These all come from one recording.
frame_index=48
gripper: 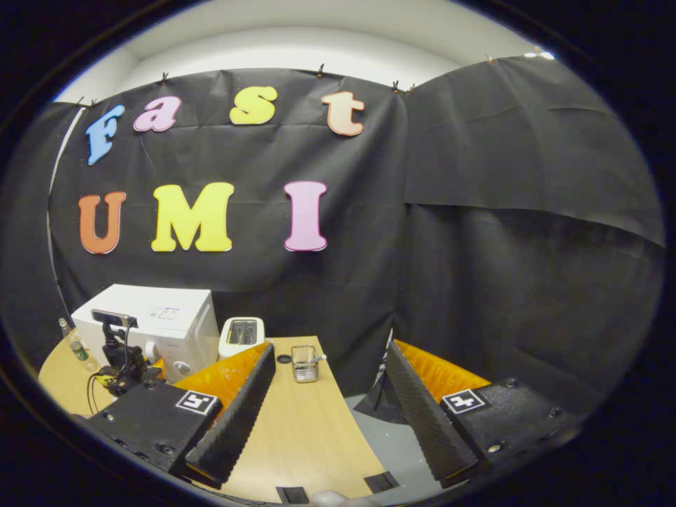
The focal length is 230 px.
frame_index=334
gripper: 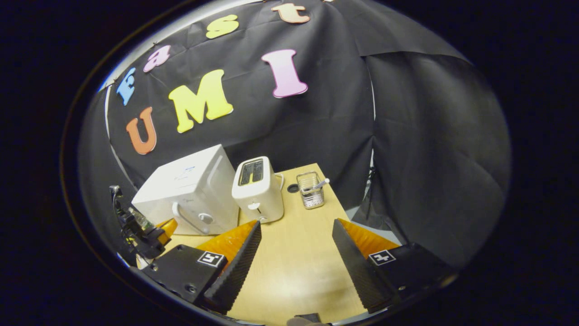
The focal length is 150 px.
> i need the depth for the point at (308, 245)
350 mm
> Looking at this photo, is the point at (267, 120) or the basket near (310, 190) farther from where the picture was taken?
the point at (267, 120)
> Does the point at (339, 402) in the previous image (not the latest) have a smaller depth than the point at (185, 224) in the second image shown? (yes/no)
no
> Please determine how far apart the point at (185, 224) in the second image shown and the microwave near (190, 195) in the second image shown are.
187 mm
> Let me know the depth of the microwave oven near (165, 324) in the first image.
394 mm
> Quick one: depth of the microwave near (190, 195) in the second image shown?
293 mm
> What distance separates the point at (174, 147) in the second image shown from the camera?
629 mm
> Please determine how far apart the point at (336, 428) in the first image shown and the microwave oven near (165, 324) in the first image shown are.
505 mm
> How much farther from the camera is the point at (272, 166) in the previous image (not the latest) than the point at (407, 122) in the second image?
334 mm
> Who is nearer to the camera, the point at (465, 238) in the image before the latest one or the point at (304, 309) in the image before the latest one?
the point at (465, 238) in the image before the latest one
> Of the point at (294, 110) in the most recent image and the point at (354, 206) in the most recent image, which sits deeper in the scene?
the point at (354, 206) in the most recent image
